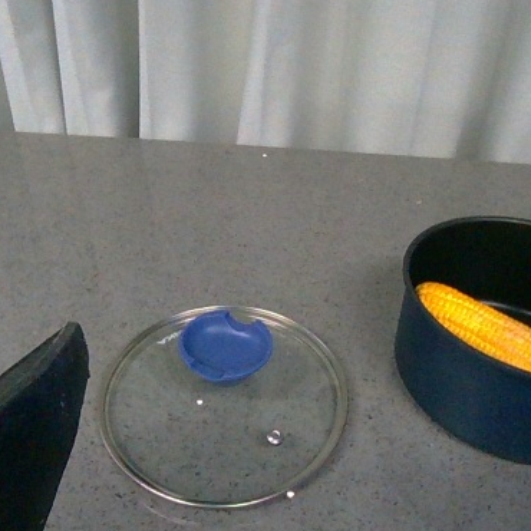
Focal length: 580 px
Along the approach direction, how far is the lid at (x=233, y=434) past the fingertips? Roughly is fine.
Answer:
7 inches.
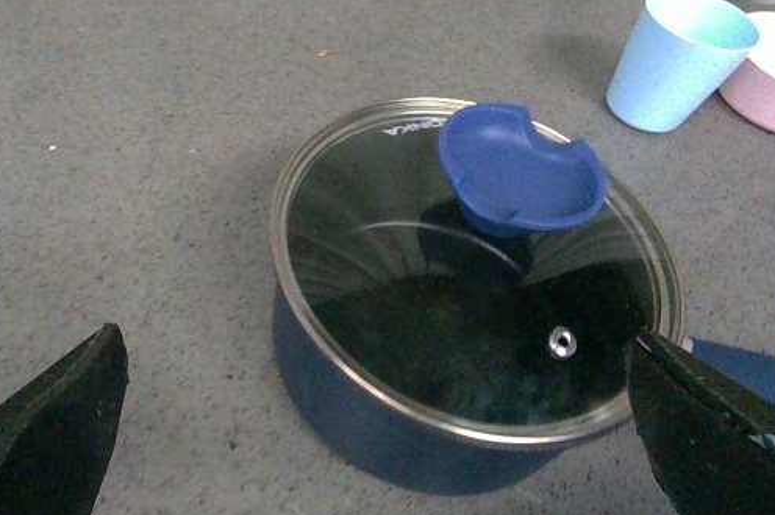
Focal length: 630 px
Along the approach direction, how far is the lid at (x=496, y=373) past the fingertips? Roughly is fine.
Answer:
3 inches.
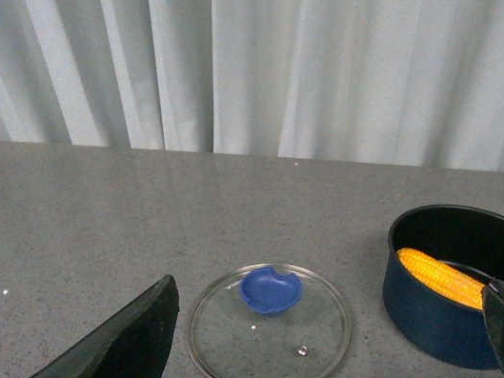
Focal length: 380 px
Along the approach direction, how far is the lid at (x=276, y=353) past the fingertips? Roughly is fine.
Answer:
7 inches.
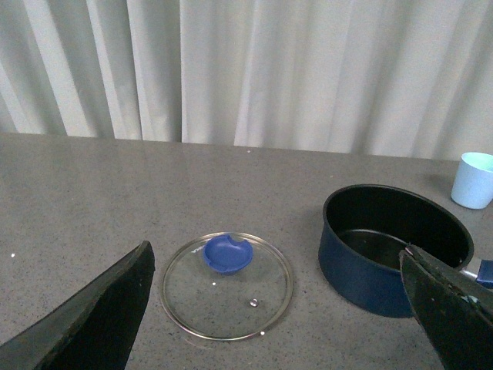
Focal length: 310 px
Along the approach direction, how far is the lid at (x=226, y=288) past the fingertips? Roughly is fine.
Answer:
8 inches.
